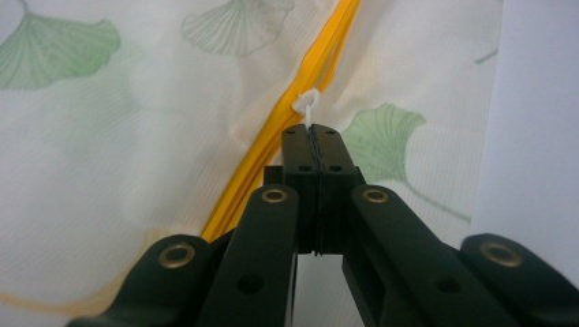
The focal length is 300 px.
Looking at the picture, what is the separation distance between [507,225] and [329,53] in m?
0.111

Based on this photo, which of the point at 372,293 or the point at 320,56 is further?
the point at 320,56

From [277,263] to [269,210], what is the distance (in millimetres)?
16

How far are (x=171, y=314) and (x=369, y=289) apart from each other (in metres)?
0.042

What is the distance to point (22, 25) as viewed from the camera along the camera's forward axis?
142mm

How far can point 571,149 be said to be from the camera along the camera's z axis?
0.476ft

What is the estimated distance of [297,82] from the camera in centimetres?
13.4

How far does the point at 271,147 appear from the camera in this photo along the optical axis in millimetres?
112

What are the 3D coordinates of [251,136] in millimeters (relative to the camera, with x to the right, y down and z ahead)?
(-15, -10, 114)

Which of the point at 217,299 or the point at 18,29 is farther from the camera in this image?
the point at 18,29

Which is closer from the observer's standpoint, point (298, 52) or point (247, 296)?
point (247, 296)

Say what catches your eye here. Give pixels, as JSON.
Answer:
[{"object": "leaf-printed mesh bag", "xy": [103, 136]}, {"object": "yellow zipper", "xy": [301, 115]}]

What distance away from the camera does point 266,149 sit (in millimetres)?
112

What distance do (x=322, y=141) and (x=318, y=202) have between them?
0.073 feet

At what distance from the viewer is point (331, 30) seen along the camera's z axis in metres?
0.152

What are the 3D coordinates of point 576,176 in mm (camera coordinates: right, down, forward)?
(134, 6, 138)

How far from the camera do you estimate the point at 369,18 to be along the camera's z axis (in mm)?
164

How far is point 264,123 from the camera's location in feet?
0.387
